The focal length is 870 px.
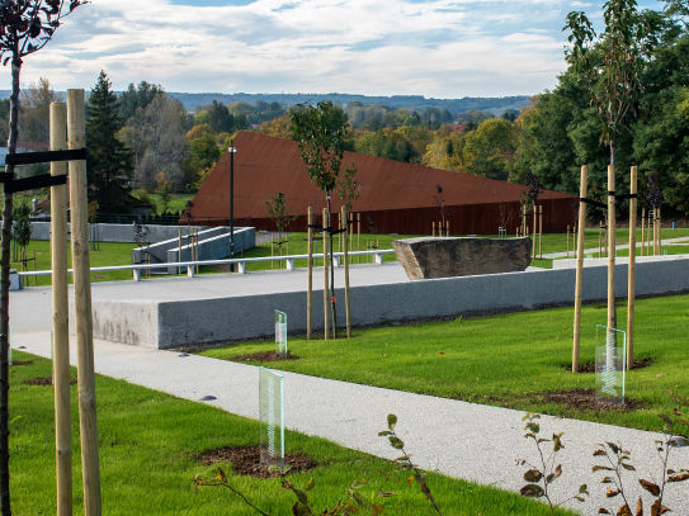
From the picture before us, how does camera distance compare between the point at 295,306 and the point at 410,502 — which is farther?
the point at 295,306

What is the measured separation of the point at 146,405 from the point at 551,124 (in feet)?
161

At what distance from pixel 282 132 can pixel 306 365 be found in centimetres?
7011

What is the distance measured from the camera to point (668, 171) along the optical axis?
1887 inches

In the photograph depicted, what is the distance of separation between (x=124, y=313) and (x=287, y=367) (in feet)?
12.5

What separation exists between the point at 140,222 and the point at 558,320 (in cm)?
3892

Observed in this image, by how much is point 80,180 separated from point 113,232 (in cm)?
4592

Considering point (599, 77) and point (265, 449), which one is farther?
point (599, 77)

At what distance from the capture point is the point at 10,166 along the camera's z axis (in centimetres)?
407

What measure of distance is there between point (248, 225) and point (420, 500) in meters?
39.2

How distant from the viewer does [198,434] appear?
6.92 meters

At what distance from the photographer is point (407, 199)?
140 ft

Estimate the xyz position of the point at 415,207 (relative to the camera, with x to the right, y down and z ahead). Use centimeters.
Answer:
(348, -248, 4233)

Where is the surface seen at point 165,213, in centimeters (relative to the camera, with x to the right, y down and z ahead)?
(-1099, -277, 5489)

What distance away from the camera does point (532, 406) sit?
752 centimetres

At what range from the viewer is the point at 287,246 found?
105 feet

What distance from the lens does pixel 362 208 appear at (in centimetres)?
4309

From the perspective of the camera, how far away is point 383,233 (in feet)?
137

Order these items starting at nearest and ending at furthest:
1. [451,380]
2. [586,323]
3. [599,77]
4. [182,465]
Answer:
[182,465] < [451,380] < [599,77] < [586,323]

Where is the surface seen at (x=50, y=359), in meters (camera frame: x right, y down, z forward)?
(-3.73, 1.29, 11.49)

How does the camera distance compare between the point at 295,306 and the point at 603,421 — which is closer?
the point at 603,421

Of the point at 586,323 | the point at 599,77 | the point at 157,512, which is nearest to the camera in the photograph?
the point at 157,512

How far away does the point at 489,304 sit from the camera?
15782 mm
